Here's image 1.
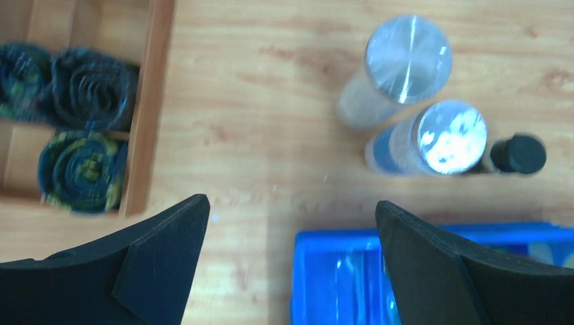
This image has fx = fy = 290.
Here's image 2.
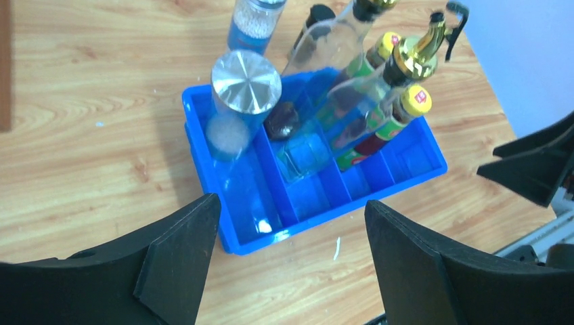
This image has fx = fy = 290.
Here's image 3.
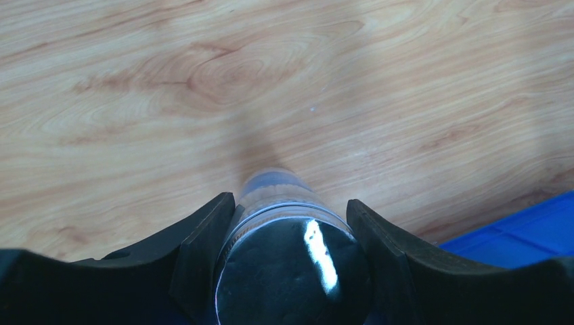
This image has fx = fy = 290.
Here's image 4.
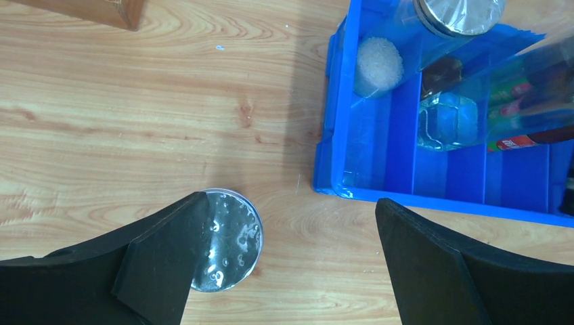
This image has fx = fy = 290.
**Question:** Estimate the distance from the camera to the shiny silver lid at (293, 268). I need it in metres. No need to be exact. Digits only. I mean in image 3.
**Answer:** 0.09

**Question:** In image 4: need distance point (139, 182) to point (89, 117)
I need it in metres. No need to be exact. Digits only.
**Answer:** 0.08

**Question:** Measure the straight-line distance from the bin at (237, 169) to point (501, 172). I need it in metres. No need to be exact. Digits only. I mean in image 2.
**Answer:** 0.34

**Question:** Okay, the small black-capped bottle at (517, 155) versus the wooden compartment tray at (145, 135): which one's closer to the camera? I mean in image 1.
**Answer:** small black-capped bottle

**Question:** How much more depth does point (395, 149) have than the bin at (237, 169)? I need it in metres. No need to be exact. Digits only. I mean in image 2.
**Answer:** 0.10

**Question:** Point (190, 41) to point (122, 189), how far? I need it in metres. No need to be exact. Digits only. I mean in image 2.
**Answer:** 0.25

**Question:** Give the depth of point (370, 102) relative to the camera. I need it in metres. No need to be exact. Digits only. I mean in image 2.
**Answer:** 0.25

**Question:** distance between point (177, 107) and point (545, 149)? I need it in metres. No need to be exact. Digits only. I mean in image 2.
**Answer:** 0.45

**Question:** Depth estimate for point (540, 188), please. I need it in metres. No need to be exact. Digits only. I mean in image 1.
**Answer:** 0.38

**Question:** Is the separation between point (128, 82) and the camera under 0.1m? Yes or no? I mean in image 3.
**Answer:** No.

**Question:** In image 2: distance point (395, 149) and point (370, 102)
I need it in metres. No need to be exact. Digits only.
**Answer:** 0.29

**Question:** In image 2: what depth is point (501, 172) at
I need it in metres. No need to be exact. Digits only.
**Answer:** 0.35

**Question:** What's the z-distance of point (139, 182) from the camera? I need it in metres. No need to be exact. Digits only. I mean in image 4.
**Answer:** 0.30

